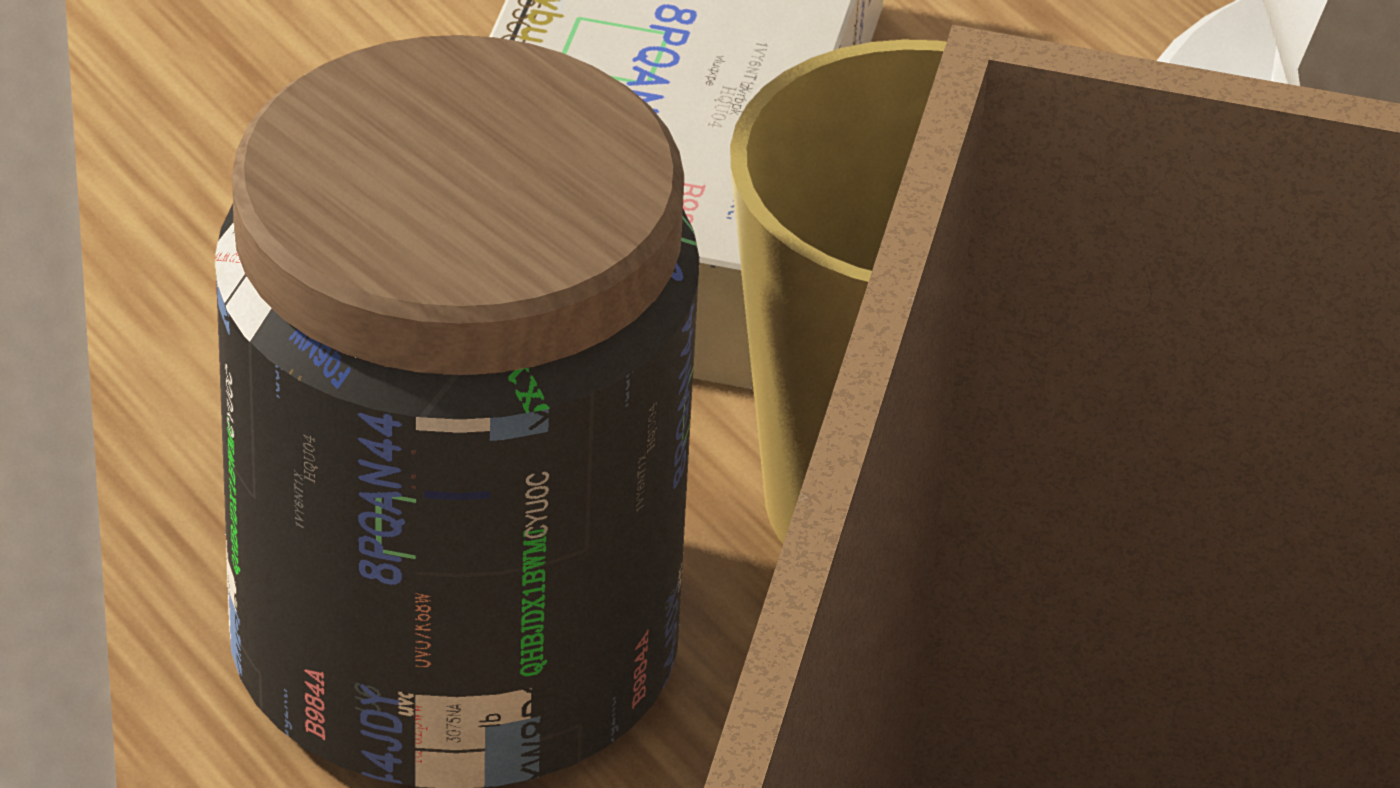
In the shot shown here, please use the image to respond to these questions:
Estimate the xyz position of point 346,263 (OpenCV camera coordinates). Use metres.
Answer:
(-0.058, -0.021, 0.740)

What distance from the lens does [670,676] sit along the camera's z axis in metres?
0.83

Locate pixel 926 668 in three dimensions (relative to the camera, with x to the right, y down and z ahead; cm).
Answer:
(3.9, 4.8, 78.5)

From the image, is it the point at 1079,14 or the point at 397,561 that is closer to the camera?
the point at 397,561

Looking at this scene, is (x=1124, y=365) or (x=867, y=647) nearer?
(x=867, y=647)

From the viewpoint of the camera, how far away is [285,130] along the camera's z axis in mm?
765

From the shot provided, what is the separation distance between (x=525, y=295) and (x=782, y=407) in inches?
4.12

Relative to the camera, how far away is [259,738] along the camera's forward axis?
81.7 cm

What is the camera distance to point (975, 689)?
2.577 feet

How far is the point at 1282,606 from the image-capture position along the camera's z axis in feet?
2.48

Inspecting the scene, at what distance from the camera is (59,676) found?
1.477 feet

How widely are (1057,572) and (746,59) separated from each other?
0.19m

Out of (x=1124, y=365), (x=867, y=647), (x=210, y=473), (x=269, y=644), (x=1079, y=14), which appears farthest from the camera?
(x=1079, y=14)

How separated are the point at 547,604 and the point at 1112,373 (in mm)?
110

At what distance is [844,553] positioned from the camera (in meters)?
0.63

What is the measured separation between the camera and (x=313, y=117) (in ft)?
2.52

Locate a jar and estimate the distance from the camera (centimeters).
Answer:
(456, 409), 74.3 centimeters

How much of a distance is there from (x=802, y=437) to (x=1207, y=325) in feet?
0.41
